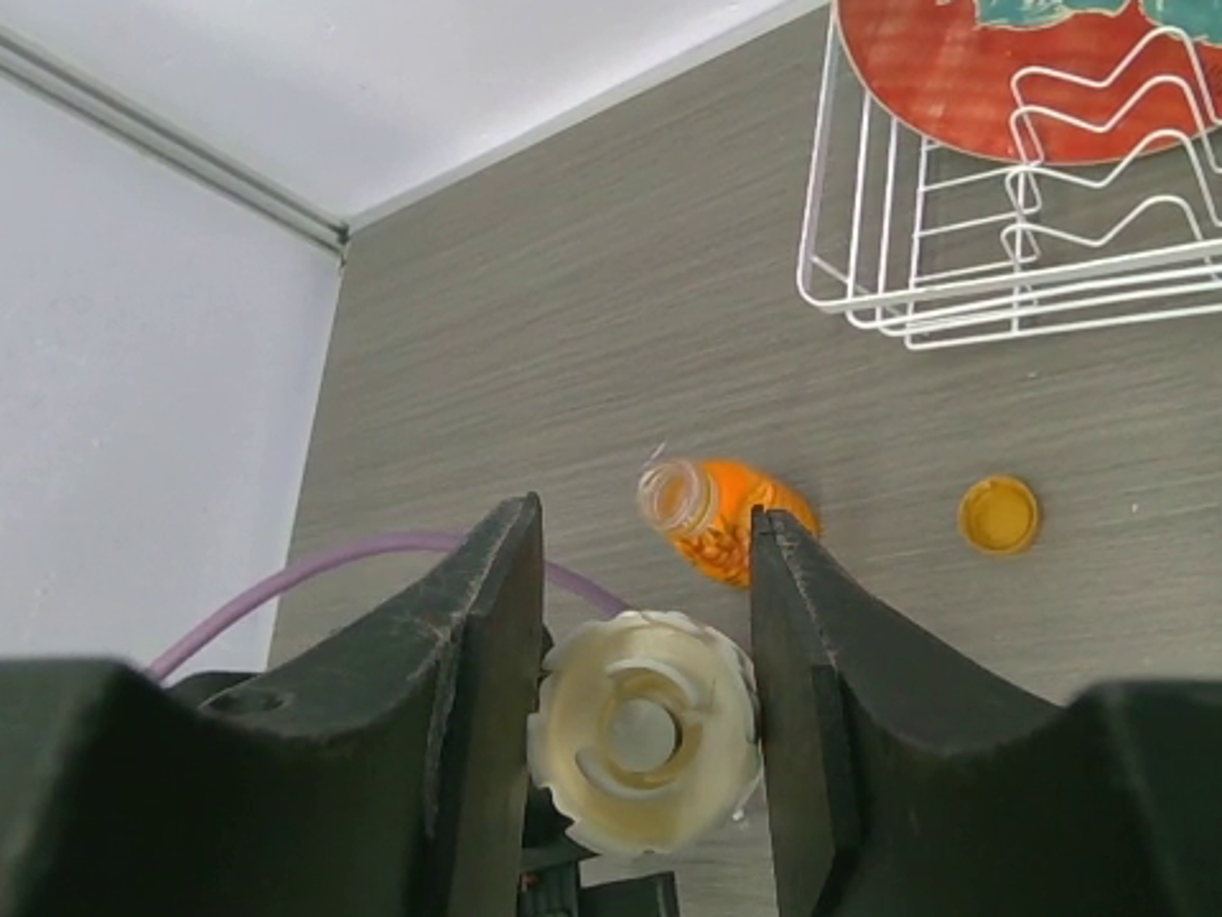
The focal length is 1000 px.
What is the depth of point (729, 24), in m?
0.79
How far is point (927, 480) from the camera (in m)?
0.55
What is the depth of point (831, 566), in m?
0.12
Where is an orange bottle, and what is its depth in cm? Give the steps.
Position in the image: (701, 503)
Endpoints: (681, 554), (757, 471)
Apparent span = sqrt((757 - 681)^2 + (554 - 471)^2) = 113 px
Real span ≈ 6.0 cm
Depth = focal length * real span / apparent span = 1000 * 6.0 / 113 = 53.1 cm
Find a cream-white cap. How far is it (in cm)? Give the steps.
Position in the image: (645, 750)
Endpoints: (632, 612), (651, 848)
Apparent span = sqrt((651 - 632)^2 + (848 - 612)^2) = 237 px
Real span ≈ 3.0 cm
Depth = focal length * real span / apparent span = 1000 * 3.0 / 237 = 12.7 cm
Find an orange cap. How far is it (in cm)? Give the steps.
Position in the image: (1001, 515)
Endpoints: (958, 515), (1039, 515)
Apparent span = 1039 - 958 = 81 px
Real span ≈ 4.1 cm
Depth = focal length * real span / apparent span = 1000 * 4.1 / 81 = 50.6 cm
